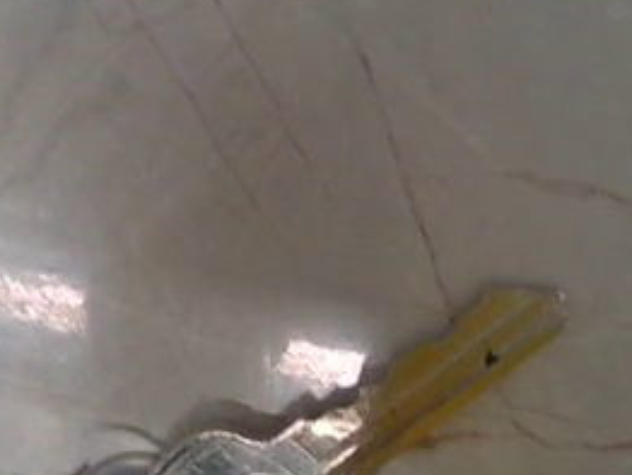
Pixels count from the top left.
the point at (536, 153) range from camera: 0.089m
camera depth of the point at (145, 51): 0.088m
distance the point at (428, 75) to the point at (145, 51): 0.026m
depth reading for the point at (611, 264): 0.092m
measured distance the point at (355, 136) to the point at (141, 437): 0.043m
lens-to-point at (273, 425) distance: 0.103m
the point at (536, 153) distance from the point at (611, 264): 0.013m
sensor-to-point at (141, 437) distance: 0.106m
